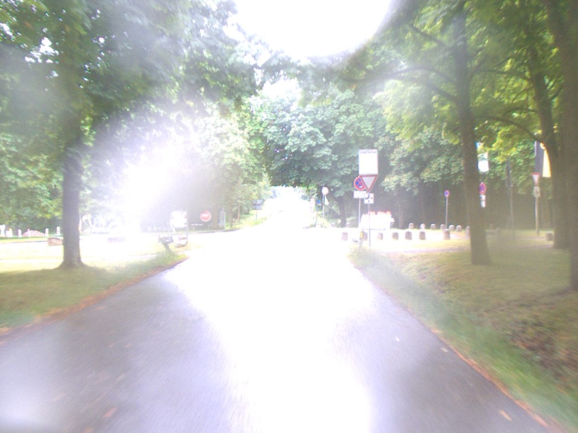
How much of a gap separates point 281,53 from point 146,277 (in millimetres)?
7222

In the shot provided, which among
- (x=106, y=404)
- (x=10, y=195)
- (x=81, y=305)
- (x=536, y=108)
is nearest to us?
(x=106, y=404)

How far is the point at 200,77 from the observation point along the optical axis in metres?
25.1

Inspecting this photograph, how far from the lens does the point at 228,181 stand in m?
75.7

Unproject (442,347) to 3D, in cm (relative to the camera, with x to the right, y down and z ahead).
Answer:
(180, 147, 989)

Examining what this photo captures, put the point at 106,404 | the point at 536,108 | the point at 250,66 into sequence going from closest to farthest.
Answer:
the point at 106,404, the point at 250,66, the point at 536,108

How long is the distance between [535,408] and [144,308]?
797cm

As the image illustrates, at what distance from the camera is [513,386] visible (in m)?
8.07

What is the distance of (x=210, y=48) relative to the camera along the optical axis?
25038mm

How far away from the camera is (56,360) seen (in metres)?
8.96

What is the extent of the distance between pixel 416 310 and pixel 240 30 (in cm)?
1481

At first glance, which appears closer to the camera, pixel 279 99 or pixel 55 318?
pixel 55 318

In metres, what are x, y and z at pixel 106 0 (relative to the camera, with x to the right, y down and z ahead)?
(-3.38, -3.83, 15.83)

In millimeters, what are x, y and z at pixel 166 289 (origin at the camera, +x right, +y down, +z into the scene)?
(-2479, 1396, 17244)

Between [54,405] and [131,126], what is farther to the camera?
[131,126]

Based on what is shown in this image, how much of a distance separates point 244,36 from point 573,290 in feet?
46.5

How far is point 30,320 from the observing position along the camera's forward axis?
12.8 meters

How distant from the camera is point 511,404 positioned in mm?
6823

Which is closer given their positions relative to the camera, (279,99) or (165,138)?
(165,138)

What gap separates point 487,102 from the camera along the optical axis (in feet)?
121

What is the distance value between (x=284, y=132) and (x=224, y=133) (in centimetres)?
530

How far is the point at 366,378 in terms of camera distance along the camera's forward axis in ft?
26.1

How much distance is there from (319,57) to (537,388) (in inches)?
753
